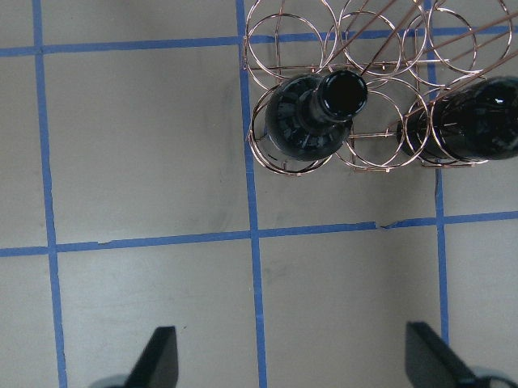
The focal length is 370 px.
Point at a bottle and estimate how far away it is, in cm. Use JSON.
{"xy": [308, 121], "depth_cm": 26.6}
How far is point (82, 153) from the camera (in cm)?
45.1
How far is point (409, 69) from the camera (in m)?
0.463
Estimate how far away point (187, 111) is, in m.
0.456
